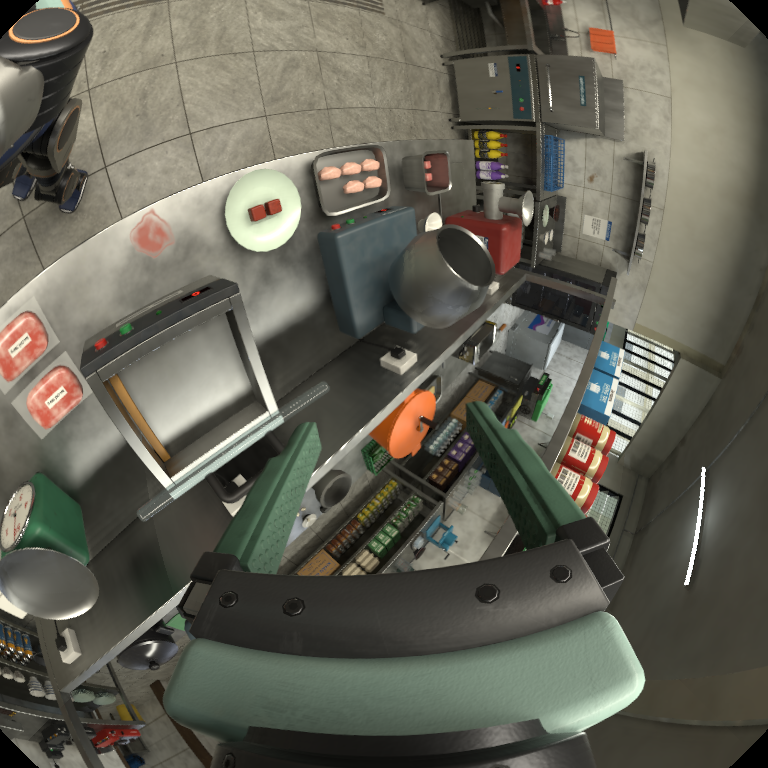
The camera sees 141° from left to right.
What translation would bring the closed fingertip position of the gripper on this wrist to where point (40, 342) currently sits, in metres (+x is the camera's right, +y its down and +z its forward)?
(-0.668, -0.103, 0.164)

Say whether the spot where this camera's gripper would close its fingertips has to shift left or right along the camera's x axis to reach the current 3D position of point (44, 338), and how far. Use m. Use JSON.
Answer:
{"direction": "left", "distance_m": 0.662}

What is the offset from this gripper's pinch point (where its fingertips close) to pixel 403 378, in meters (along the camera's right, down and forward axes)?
(0.055, -0.040, 0.773)

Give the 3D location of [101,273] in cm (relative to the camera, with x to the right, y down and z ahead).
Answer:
(-56.8, -22.2, 41.4)

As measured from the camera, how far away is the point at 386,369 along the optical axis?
980mm

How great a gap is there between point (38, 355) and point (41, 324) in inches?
2.43

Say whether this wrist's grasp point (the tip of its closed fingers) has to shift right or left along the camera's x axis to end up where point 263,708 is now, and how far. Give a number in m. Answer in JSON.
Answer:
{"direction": "left", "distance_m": 0.023}

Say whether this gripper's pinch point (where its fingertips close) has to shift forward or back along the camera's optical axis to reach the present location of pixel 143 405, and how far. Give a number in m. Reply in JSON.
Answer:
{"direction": "forward", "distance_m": 0.328}

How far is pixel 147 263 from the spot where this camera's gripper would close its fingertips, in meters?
0.657

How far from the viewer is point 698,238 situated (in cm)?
157.1

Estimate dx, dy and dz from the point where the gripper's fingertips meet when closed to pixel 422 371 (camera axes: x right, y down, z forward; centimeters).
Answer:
(11.4, -6.2, 78.5)

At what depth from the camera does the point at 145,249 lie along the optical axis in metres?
0.471

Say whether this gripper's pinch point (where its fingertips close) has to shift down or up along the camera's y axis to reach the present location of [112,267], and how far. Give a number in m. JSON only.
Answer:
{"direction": "up", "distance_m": 0.259}

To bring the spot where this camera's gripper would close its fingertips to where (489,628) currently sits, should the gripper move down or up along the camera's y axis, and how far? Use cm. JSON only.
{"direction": "down", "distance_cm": 1.8}

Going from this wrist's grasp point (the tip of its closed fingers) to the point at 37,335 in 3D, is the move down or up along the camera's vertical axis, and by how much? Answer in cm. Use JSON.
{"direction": "up", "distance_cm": 11.6}

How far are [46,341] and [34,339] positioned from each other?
0.096 feet

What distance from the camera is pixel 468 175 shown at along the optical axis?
3.932 feet

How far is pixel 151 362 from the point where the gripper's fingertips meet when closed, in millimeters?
556

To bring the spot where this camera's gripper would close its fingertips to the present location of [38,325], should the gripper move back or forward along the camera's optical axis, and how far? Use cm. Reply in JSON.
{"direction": "forward", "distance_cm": 15.3}

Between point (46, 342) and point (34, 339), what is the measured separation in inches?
1.16
